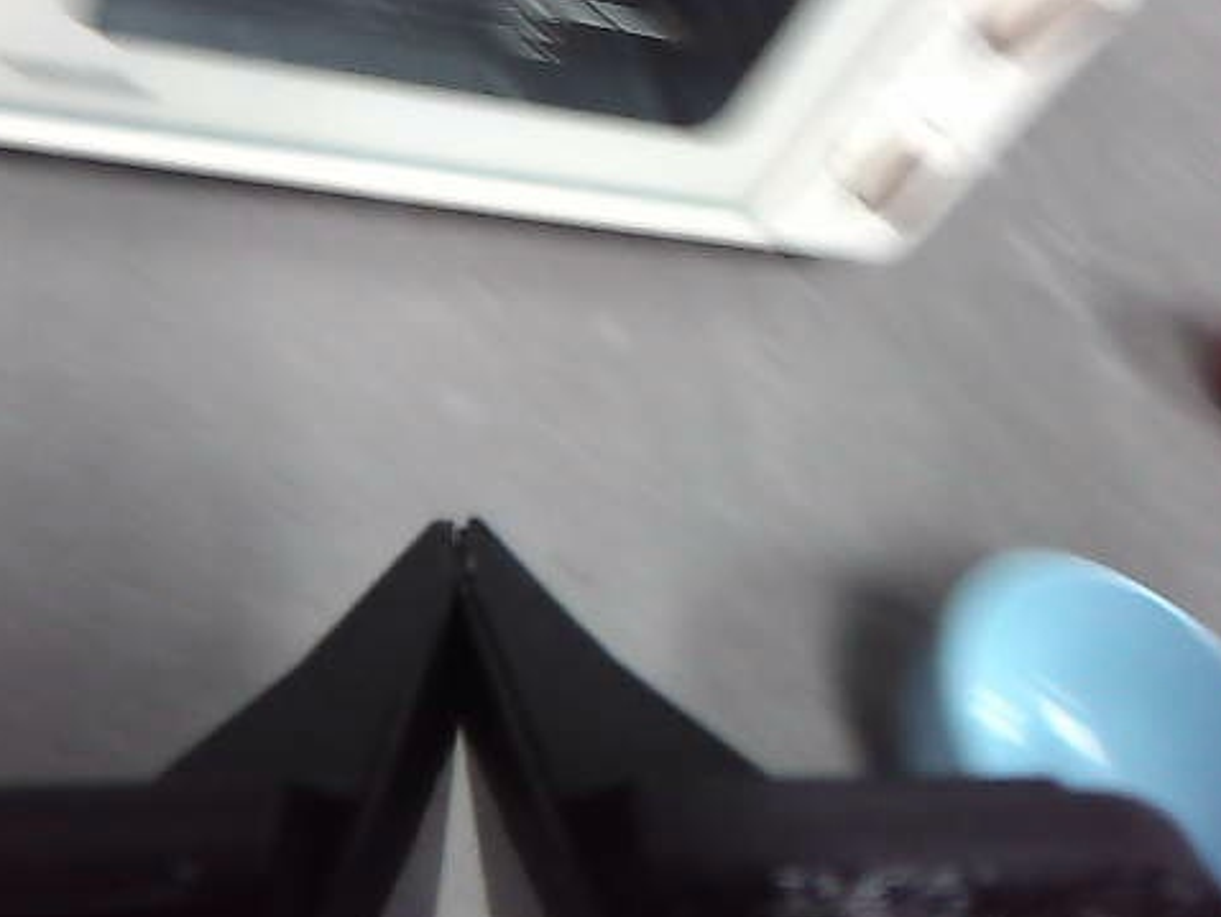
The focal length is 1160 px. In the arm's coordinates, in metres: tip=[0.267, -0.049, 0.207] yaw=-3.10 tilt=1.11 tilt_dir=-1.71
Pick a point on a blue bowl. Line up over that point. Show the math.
Blue bowl: at (1063, 673)
Where the gripper would land: below the picture
Gap right in the picture: about 0.262 m
Gap up in the picture: about 0.102 m
Picture right, in the arm's axes = (cos(yaw), sin(yaw)) = (cos(-3.10), sin(-3.10)) = (-0.999, -0.042)
Picture up, in the arm's axes = (-sin(yaw), cos(yaw)) = (0.042, -0.999)
Move = gap right * picture right + gap up * picture up = 0.262 * (-0.999, -0.042) + 0.102 * (0.042, -0.999) = (-0.257, -0.113) m
Goal = tip + move = (0.267, -0.049) + (-0.257, -0.113) = (0.010, -0.162) m
Length of the move = sqrt((-0.257)^2 + (-0.113)^2) = 0.281 m
Already lined up (within 0.02 m)? 0.281 >= 0.02, so no
